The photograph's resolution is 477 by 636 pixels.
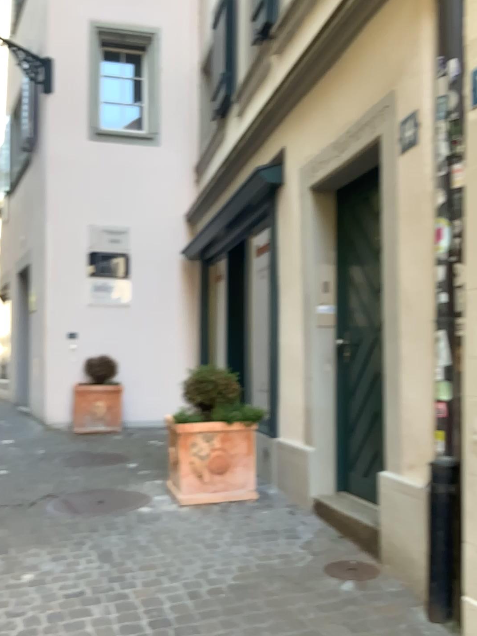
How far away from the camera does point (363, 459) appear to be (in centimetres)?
455

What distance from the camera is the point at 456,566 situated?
296 cm

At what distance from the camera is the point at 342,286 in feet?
15.5

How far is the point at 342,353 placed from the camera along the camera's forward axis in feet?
15.5

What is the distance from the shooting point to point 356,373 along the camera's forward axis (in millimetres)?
4616

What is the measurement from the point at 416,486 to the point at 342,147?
2060 millimetres

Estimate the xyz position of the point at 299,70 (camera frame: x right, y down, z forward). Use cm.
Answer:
(39, -157, 465)

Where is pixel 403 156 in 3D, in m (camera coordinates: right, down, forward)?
(0.79, -0.77, 3.46)

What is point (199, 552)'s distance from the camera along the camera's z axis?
3820 millimetres

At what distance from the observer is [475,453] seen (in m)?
2.81

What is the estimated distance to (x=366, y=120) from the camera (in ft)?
12.9

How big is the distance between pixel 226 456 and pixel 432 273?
7.33ft

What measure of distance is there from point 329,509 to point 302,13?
3064 mm

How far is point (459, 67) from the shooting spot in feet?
9.87

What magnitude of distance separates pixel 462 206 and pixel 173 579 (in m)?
2.18

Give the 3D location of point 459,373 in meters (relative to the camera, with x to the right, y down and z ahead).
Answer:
(0.92, 0.23, 2.96)
